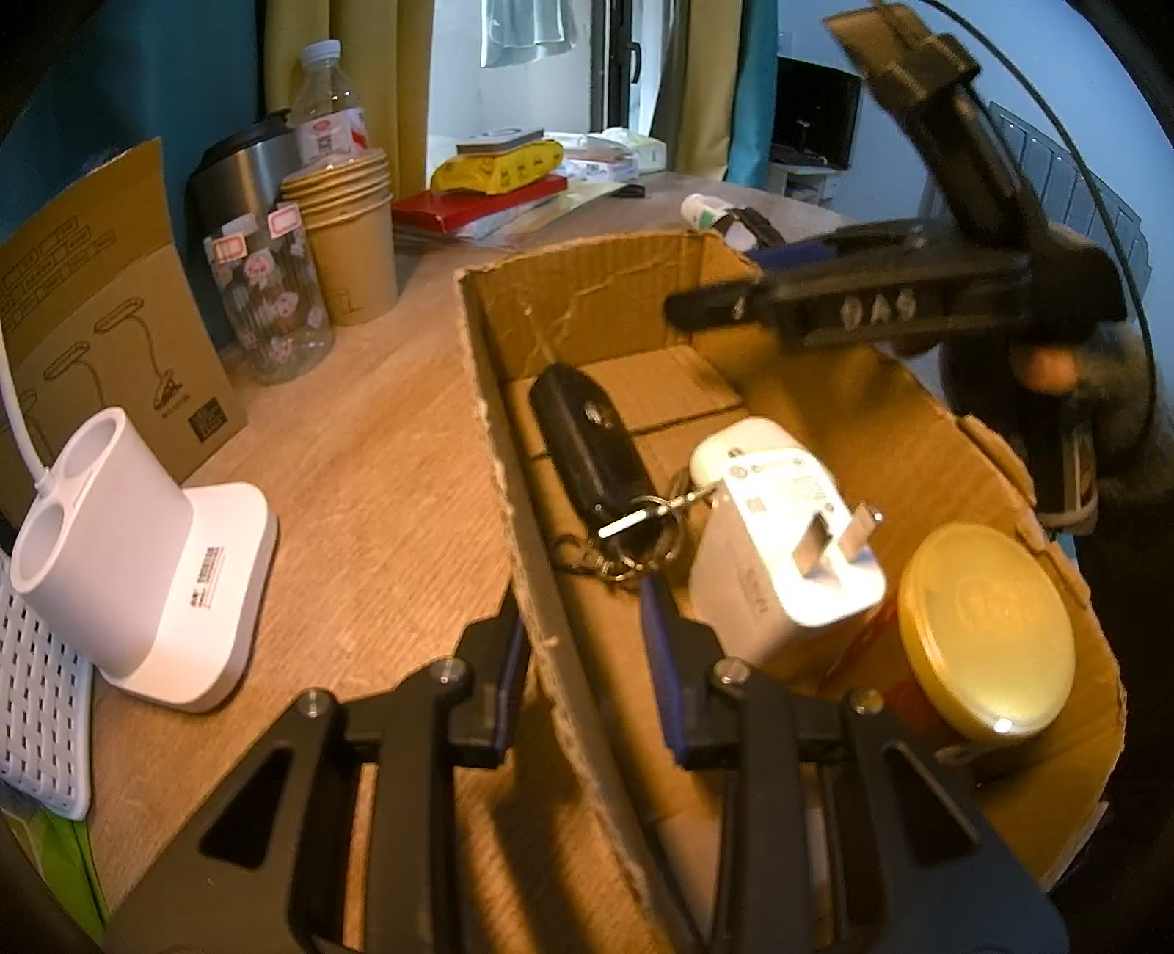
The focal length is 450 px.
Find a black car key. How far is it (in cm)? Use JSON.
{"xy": [601, 468], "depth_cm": 13.9}
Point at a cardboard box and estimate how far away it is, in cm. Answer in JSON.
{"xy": [585, 303], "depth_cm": 20.1}
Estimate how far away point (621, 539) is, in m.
0.132
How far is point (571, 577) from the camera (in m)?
0.147
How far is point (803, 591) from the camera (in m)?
0.081
